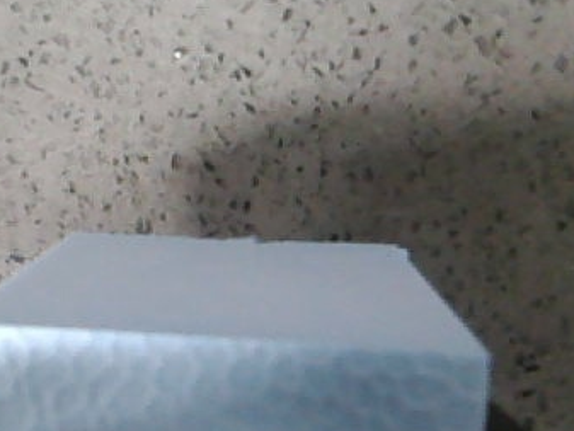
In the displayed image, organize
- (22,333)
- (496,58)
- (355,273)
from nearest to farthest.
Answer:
(22,333) < (355,273) < (496,58)

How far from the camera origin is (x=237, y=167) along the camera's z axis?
17.9cm

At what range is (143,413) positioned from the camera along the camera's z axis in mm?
92

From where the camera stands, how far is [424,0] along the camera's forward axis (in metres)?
0.171

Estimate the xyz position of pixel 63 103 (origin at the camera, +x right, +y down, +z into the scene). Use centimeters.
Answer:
(-5.1, -2.6, 18.7)

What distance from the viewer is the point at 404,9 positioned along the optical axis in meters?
0.172

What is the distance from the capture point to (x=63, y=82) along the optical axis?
186mm

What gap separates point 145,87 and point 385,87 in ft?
0.170

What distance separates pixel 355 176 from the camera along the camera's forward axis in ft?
0.574

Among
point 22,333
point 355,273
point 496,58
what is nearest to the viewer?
point 22,333

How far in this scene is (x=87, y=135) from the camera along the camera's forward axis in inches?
7.32

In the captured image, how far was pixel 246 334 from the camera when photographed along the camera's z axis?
0.092 metres

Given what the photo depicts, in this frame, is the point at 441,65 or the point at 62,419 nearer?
the point at 62,419

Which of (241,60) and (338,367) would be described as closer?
(338,367)

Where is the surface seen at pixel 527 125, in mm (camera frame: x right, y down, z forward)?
(46, -17, 169)

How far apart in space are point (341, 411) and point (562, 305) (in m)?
0.090

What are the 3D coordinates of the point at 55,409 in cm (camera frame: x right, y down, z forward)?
(-2.6, 2.2, 9.2)

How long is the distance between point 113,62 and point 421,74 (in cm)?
6.7

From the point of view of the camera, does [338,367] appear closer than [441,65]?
Yes

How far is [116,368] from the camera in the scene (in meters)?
0.091

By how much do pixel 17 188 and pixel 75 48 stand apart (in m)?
0.035

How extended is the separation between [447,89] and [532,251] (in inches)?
1.41
